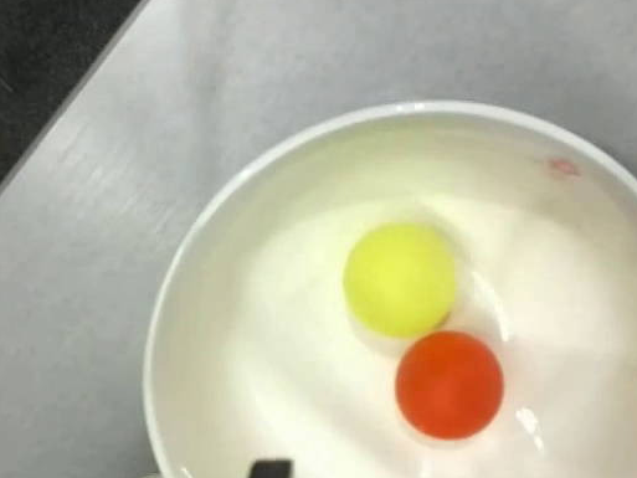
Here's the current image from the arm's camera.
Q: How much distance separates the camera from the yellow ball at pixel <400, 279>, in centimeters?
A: 30.5 centimeters
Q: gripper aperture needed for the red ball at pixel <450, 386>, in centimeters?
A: 3.8 centimeters
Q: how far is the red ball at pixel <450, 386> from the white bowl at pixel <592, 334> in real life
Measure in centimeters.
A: 5.4 centimeters
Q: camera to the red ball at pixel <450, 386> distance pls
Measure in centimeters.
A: 31.7 centimeters
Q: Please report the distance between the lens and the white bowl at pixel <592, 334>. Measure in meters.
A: 0.322 meters
